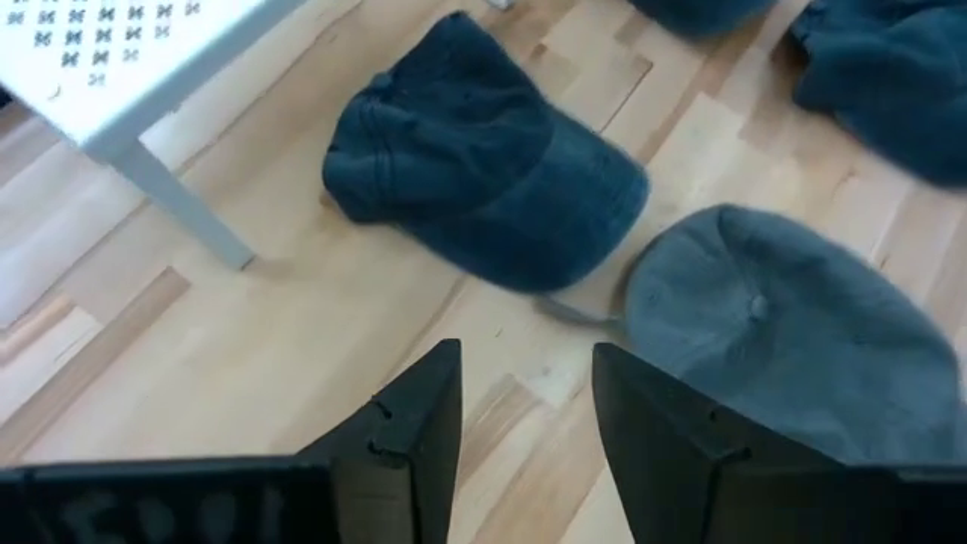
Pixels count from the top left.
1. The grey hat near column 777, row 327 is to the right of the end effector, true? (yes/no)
Yes
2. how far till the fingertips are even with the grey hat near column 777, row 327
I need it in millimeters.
200 mm
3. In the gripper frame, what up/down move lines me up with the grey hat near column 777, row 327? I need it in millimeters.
88 mm down
